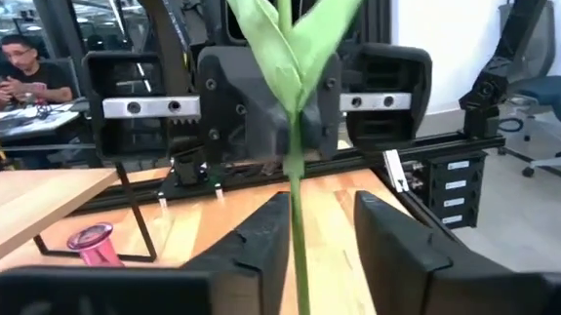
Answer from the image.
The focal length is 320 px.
depth of the spot at pixel column 478, row 132
1) 115 centimetres
2) 64 centimetres
3) 35 centimetres
4) 209 centimetres
Answer: 2)
So which is further, the spot at pixel column 407, row 278 or the spot at pixel column 529, row 172?
1) the spot at pixel column 407, row 278
2) the spot at pixel column 529, row 172
Answer: 2)
Could you check which is nearer to the camera, the spot at pixel column 95, row 8 or the spot at pixel column 240, row 232?
1) the spot at pixel column 240, row 232
2) the spot at pixel column 95, row 8
Answer: 1)
Give me the range from the camera to the spot at pixel column 493, row 0.
1) 270 centimetres
2) 165 centimetres
Answer: 1)
The spot at pixel column 526, row 166 is how far from the camera?
1) 451 centimetres
2) 213 centimetres
3) 101 centimetres
Answer: 2)
